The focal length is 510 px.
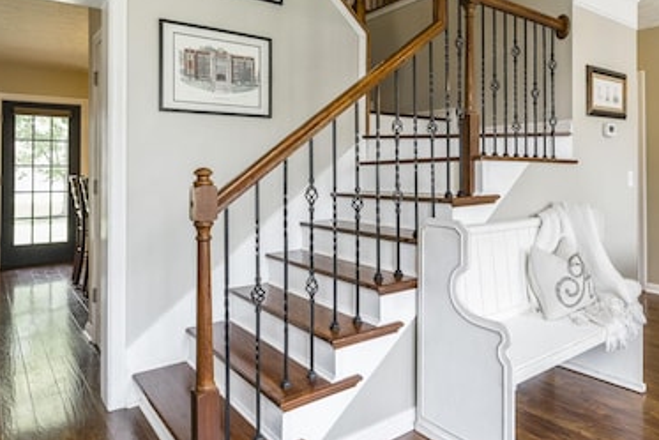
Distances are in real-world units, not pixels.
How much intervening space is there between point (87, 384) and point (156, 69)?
172 cm

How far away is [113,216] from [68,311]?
2364 millimetres

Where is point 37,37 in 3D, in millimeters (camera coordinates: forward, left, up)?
(5241, 2772, 1783)

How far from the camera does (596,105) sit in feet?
10.5

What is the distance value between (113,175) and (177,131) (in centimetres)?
38

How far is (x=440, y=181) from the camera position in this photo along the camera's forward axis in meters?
2.68

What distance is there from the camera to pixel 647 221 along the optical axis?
4.48 m

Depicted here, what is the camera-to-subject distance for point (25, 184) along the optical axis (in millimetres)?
6810

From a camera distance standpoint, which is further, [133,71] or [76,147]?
[76,147]

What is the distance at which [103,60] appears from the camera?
263cm

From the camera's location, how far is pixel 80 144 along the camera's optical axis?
7003 millimetres

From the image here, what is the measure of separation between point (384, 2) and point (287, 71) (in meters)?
1.90

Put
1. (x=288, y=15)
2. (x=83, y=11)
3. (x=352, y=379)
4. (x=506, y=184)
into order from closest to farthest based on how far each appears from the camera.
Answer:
1. (x=352, y=379)
2. (x=506, y=184)
3. (x=288, y=15)
4. (x=83, y=11)

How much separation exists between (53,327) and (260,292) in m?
2.84

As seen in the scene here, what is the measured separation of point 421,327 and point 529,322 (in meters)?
0.59

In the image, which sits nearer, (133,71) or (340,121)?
(133,71)

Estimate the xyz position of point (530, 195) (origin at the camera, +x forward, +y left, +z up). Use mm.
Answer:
(2748, -1128, 139)

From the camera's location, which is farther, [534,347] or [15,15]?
[15,15]

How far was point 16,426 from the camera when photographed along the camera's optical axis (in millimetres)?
2647

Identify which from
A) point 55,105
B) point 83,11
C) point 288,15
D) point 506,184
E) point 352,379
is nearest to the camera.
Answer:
point 352,379

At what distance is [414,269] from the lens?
7.79 ft

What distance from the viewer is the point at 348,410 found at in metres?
2.19

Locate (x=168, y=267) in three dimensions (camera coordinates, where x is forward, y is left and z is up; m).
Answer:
(2.83, 0.80, -0.23)
